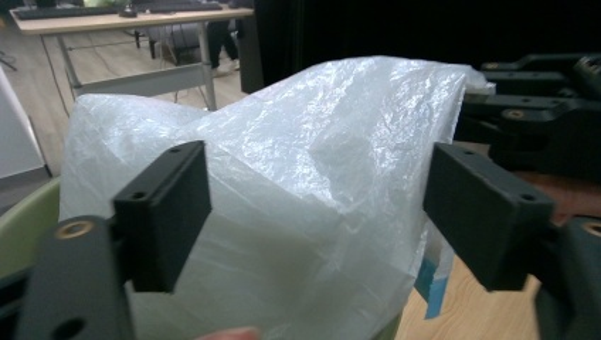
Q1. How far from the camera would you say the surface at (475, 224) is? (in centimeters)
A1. Roughly 8.7 cm

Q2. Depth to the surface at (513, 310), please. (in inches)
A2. Roughly 13.3 in

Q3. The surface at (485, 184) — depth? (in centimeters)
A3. Roughly 8.3 cm

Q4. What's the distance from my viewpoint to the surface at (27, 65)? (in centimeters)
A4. Roughly 309.5 cm

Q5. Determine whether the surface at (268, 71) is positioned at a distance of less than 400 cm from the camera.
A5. Yes

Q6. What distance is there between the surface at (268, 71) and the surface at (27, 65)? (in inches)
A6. Roughly 115.1 in

